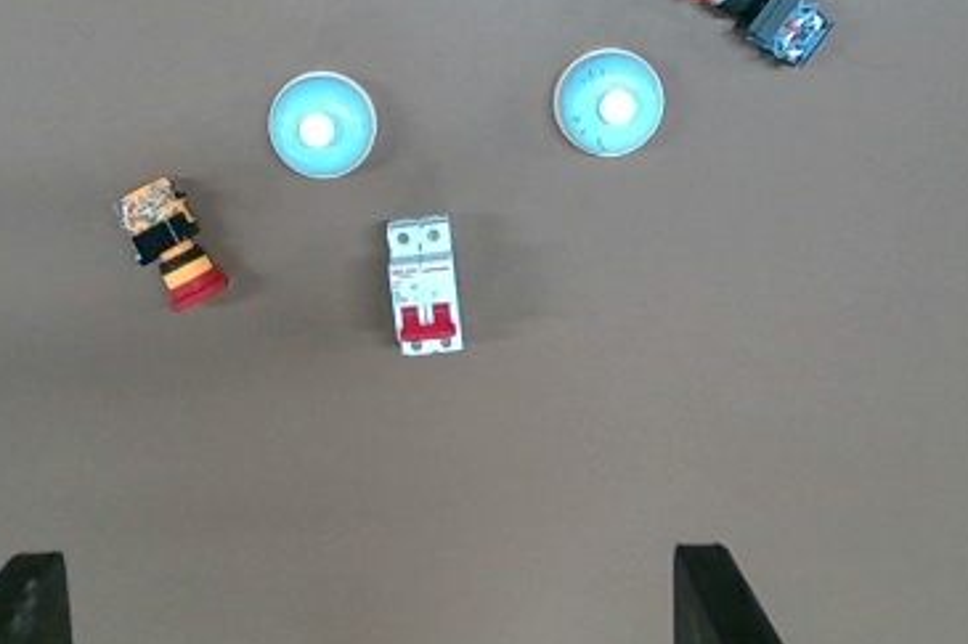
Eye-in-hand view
Q1. Which way is the glossy blue dome-shaped bell @ (608, 96), left or right of the gripper jaws?
A1. Right, judging by the image.

Q2. Measure how far the glossy blue dome-shaped bell @ (608, 96) sits above or below the gripper's centerline in the wrist view. A rough figure will do.
A2. Target offset 6 cm up.

Q3. Quick check: fingertips to the glossy blue dome-shaped bell @ (608, 96), along the approach axis, how far? A rough figure will do.
A3. 43 cm.

